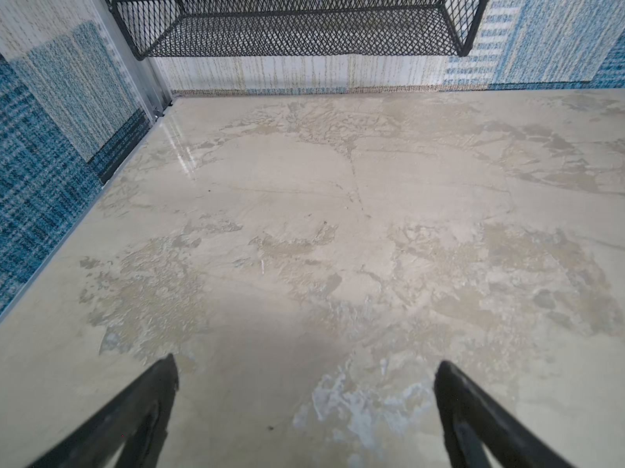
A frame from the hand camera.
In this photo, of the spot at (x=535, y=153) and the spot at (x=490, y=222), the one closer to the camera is the spot at (x=490, y=222).
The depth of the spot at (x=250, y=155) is 29.1 cm.
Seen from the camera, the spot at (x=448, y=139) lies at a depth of 28.9 cm.
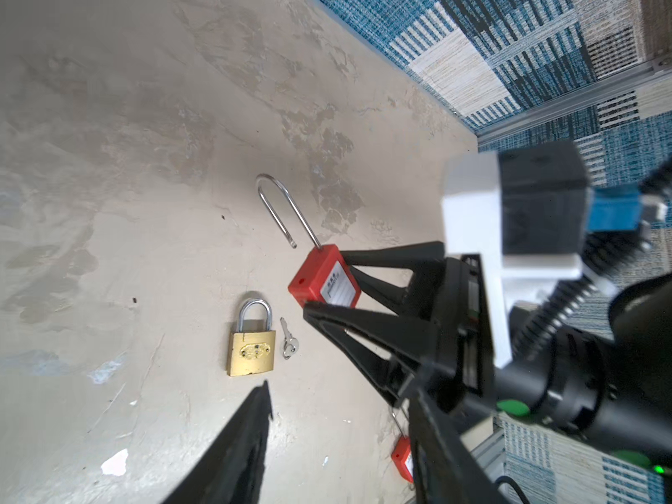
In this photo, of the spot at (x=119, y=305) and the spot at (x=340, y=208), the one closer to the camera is the spot at (x=119, y=305).
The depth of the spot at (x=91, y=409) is 22.7 cm.
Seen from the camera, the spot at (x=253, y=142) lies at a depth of 33.3 cm.
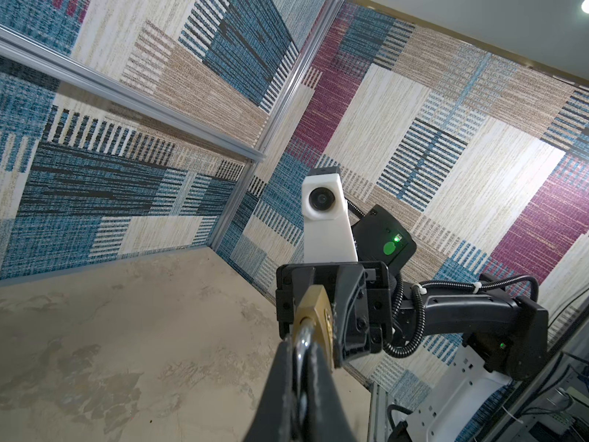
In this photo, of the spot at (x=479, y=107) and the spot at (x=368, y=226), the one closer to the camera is the spot at (x=368, y=226).
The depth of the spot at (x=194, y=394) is 47.3 cm.
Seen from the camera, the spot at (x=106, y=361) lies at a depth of 44.2 cm.
